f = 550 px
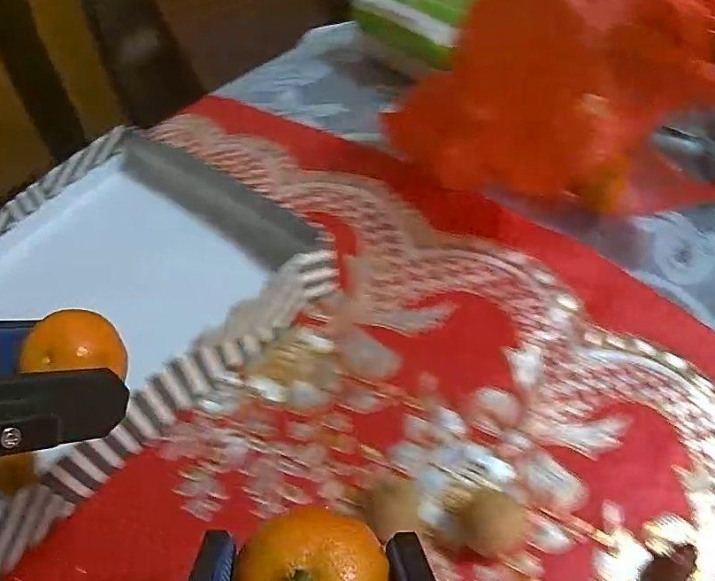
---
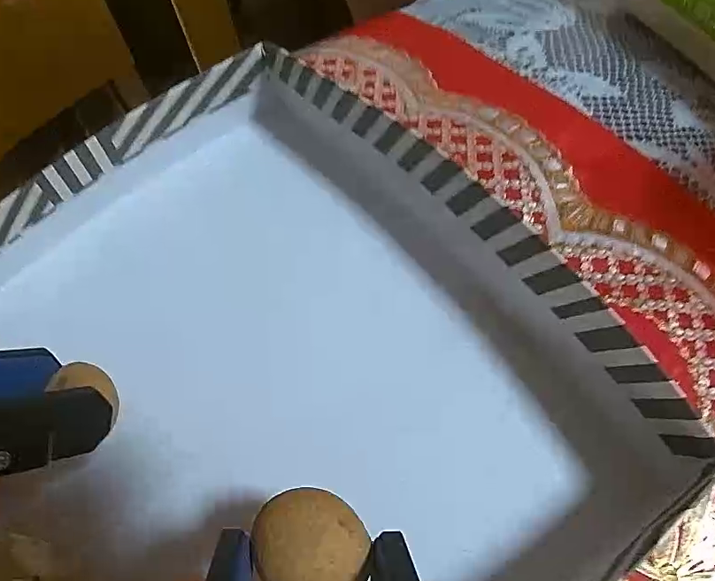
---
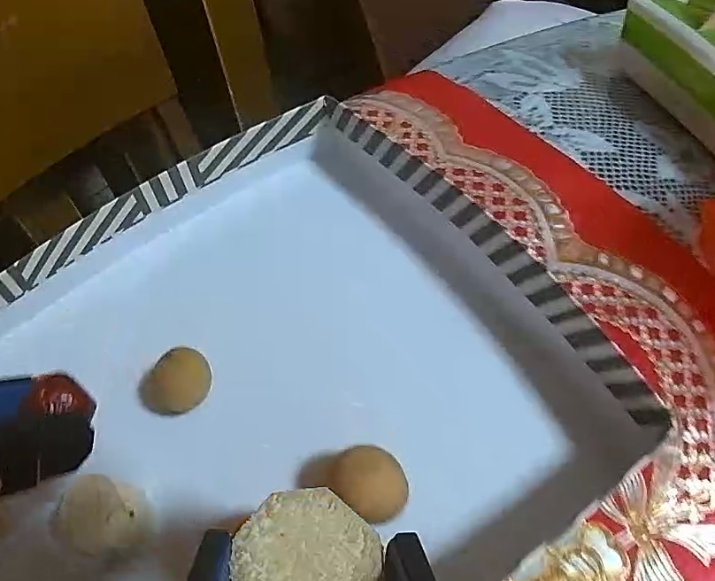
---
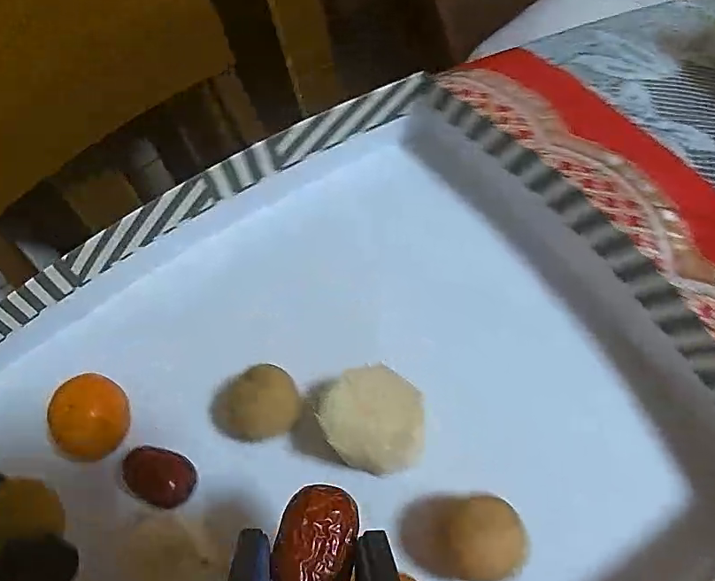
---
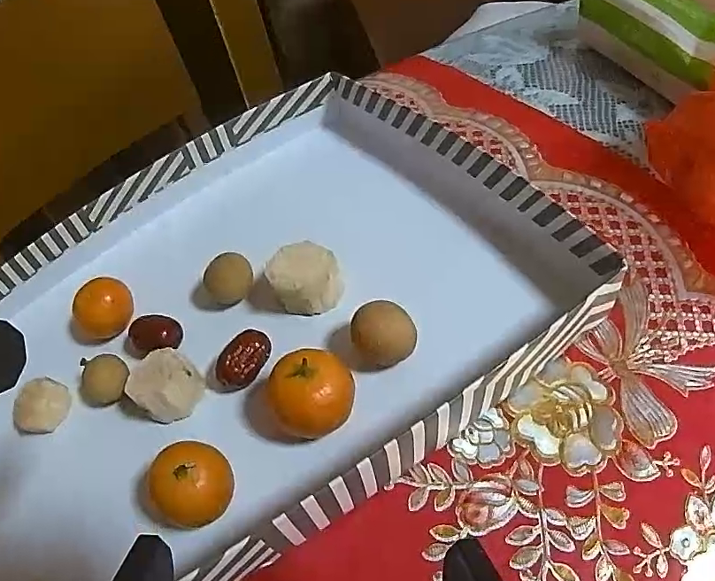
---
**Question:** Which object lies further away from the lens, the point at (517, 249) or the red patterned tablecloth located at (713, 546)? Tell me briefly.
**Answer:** The point at (517, 249) is deeper.

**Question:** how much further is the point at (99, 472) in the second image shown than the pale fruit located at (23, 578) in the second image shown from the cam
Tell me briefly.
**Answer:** About 4 cm further away.

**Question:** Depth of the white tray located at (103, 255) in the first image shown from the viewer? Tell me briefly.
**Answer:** Looks like 33 cm.

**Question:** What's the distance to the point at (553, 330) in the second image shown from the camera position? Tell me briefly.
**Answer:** The point at (553, 330) in the second image shown sits about 15 cm away.

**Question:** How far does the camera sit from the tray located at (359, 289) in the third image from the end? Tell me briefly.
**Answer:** Approximately 24 cm.

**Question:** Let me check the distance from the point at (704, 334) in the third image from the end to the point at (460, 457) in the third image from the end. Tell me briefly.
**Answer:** Estimated: 14 cm.

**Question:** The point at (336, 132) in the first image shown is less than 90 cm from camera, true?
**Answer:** Yes

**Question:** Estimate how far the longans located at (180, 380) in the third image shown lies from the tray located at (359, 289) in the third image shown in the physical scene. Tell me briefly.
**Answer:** Just about 9 cm.

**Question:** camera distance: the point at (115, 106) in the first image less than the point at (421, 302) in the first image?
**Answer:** No

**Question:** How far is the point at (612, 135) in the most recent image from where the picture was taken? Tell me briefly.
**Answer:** It's roughly 33 cm from the lens.

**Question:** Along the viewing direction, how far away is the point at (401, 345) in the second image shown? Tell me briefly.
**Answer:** I'd say 17 cm.

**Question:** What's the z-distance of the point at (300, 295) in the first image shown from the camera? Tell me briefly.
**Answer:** About 28 cm from the camera.

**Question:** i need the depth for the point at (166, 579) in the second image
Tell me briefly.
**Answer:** Depth: 13 cm.

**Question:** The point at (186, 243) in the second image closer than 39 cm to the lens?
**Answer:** Yes

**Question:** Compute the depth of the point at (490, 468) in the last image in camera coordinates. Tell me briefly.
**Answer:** Close to 20 cm.

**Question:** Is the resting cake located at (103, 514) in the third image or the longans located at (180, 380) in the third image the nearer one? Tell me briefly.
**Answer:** The resting cake, I think.

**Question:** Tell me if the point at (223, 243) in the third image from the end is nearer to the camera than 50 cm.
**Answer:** Yes

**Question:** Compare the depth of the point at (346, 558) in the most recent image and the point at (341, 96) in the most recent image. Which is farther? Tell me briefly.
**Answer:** The point at (341, 96) in the most recent image sits farther back.

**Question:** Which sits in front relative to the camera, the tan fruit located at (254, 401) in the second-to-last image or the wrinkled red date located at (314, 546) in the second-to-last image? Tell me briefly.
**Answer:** The nearer one is the wrinkled red date.

